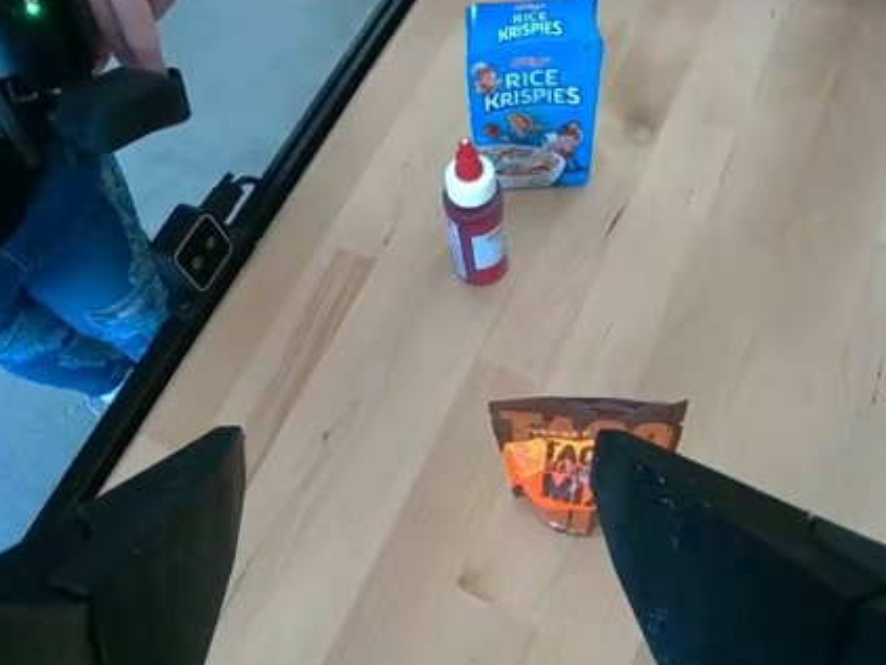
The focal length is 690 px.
> To tap the brown packet located at 548,428 on the edge farthest from the gripper, which edge should the gripper aim for, left or right as seen by the camera?
Right
> To approach the brown packet located at 548,428 from its side facing away from the gripper, should you come in from the left or right, in the camera's view?
Right
